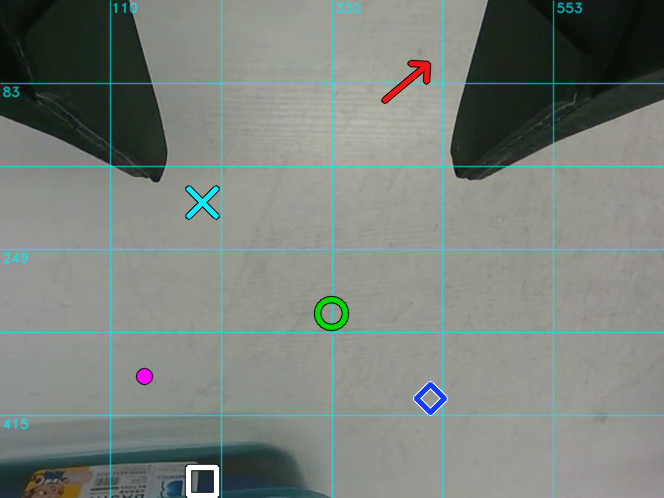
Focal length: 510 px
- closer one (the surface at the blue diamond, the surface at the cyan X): surface at the cyan X
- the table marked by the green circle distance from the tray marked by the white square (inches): 6.4
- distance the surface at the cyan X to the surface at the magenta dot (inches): 6.0
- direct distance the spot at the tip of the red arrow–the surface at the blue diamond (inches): 11.5
